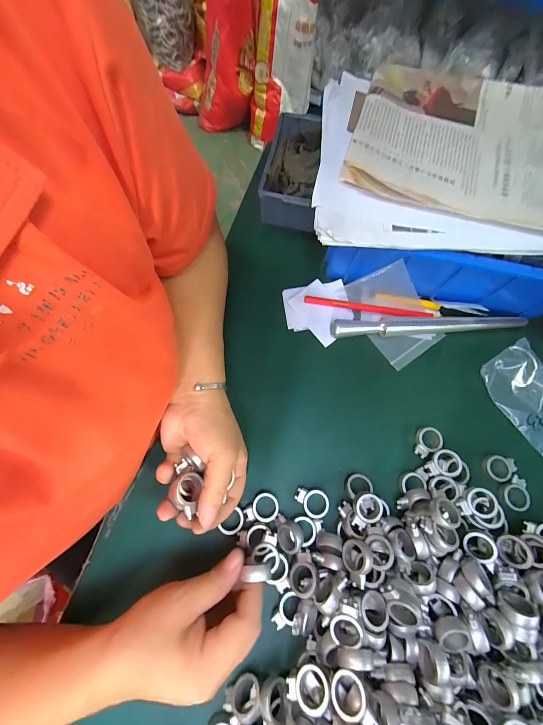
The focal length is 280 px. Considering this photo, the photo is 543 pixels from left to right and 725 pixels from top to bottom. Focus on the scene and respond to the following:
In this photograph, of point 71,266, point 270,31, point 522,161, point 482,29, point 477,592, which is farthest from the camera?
point 270,31

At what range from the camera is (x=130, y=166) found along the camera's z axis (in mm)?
141

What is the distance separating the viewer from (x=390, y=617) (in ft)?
0.754

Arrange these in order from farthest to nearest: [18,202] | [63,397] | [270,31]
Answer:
[270,31], [63,397], [18,202]

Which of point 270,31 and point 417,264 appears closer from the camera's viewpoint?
point 417,264

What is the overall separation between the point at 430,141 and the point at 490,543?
40.0 cm

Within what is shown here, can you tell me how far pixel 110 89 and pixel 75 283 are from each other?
0.081 m

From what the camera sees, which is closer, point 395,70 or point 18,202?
point 18,202

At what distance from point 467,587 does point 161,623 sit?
0.246m

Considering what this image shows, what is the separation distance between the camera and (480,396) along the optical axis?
321 millimetres

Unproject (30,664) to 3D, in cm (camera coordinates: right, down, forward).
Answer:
(-16.0, 20.1, 18.5)

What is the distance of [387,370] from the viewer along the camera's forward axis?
12.99 inches

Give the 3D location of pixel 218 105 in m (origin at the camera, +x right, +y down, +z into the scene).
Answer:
(-0.336, -1.630, 1.759)

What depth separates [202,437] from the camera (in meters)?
0.225

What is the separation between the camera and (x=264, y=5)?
1.708 metres

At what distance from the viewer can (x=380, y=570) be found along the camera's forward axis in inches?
9.36

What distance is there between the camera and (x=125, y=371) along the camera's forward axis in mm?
170

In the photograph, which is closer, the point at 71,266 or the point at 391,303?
the point at 71,266

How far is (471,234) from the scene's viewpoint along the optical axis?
0.882 feet

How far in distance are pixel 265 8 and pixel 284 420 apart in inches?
103.06

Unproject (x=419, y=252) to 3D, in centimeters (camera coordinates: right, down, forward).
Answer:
(14.7, -10.9, 27.6)

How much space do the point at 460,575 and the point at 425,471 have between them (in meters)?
0.086

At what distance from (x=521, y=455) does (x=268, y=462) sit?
0.272 metres
